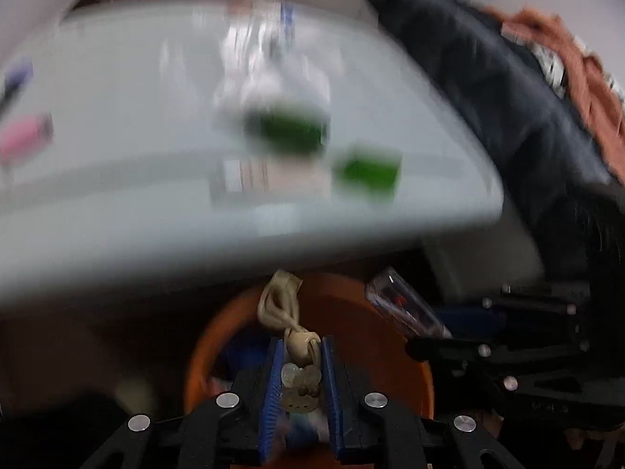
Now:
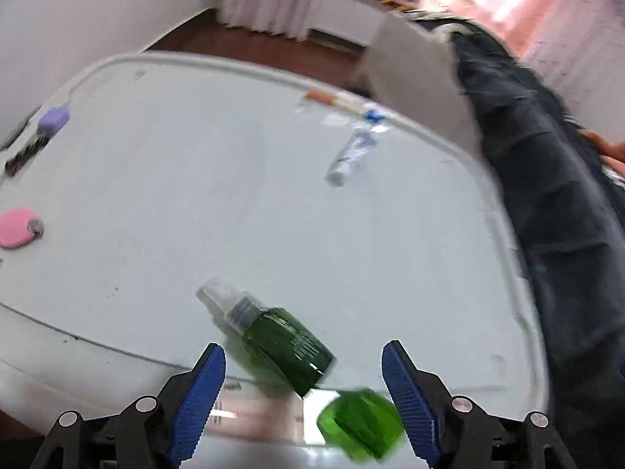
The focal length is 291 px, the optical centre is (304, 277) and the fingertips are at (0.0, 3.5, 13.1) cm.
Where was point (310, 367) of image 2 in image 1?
[316, 129]
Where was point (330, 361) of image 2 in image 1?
[326, 128]
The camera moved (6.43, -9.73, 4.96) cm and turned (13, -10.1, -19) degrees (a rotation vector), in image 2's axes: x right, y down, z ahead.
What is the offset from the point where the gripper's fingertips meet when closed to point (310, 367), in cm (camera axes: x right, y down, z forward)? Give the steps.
Same point in image 1: (316, 129)
Lens distortion: too large to triangulate
Depth by eye ≈ 15.0 cm
Right of the camera ≈ 0.3 cm
Down from the camera ≈ 4.9 cm
Offset = (right, down, depth) - fingertips = (0.3, 4.9, 15.0) - (0.0, 3.5, 13.1) = (0.3, 1.4, 1.9) cm
Would closing now pinch that exact spot? no
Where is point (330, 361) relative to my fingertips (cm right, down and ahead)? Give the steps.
Same point in image 1: (326, 128)
Lens distortion: too large to triangulate
Depth by eye ≈ 15.8 cm
Right of the camera ≈ 1.4 cm
Down from the camera ≈ 4.8 cm
Offset = (right, down, depth) - fingertips = (1.4, 4.8, 15.8) - (0.0, 3.5, 13.1) = (1.4, 1.3, 2.7) cm
Would closing now pinch that exact spot? no
